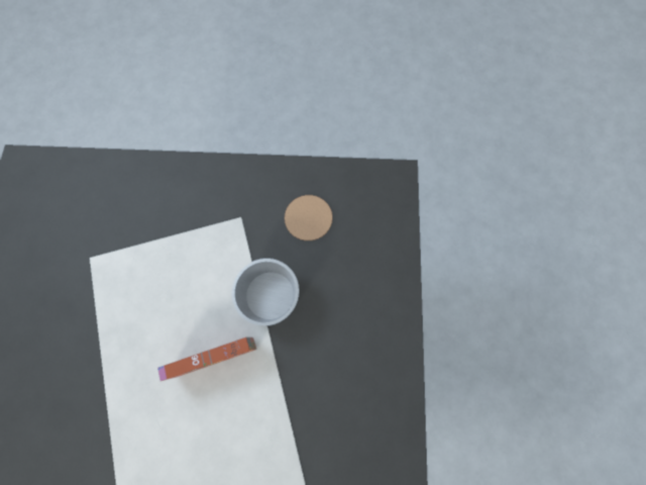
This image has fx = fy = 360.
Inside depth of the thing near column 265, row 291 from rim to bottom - 5.3 centimeters
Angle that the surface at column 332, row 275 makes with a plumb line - 90°
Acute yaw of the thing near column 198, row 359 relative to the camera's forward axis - 72°
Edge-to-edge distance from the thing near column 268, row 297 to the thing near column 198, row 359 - 2.2 centimeters
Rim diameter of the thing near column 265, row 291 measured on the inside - 9.9 centimeters
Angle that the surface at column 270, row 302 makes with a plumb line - 90°
